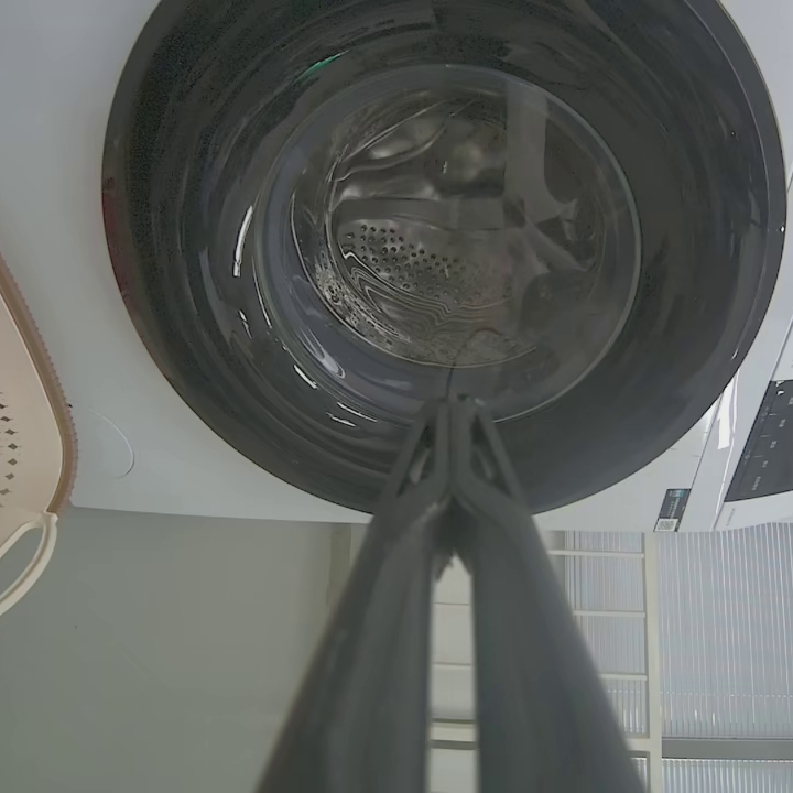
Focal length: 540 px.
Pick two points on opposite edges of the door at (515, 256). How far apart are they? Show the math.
Physical size ≈ 49.8 cm
Edge pixels: (111, 256), (780, 256)
Apparent size = 780 − 111 = 669 px
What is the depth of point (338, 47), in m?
0.352
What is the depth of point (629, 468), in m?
0.494
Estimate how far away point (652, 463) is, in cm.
54.4
